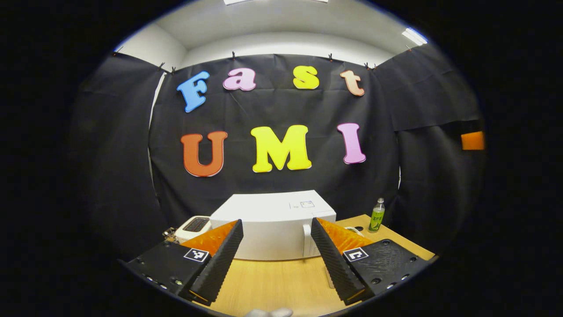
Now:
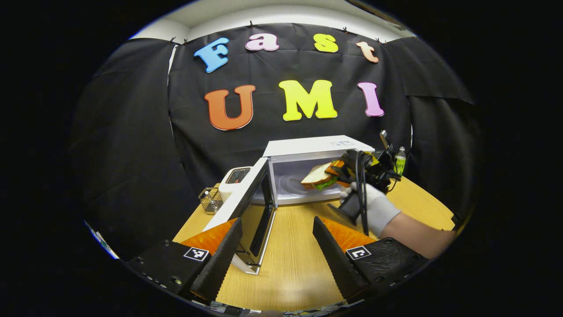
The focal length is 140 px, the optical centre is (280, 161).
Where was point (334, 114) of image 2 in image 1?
[308, 165]
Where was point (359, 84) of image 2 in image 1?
[339, 127]
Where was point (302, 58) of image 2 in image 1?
[278, 98]
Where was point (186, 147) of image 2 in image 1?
[162, 185]
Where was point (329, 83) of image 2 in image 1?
[304, 129]
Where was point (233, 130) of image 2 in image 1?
[204, 178]
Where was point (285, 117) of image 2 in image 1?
[254, 168]
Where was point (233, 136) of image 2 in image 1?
[204, 183]
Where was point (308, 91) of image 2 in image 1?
[280, 140]
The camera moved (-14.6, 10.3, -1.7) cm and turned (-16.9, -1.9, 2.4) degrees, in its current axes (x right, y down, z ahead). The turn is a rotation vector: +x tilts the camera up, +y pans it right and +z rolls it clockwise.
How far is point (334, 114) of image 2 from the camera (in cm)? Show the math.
In image 1: (308, 165)
Lens distortion: too large to triangulate
Depth by eye ~ 77.5 cm
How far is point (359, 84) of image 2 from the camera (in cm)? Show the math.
In image 1: (339, 127)
Lens distortion: too large to triangulate
Depth by eye ~ 69.7 cm
